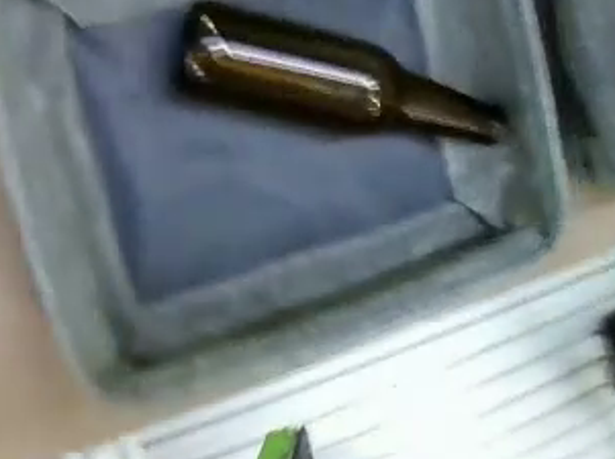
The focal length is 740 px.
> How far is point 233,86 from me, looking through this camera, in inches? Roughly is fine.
15 inches
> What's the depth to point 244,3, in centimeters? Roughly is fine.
41 centimeters
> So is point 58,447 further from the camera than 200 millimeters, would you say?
yes
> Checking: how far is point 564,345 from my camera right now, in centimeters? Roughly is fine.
67 centimeters
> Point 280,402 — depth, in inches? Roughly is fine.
24 inches
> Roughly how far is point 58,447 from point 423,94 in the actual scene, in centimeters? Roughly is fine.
30 centimeters
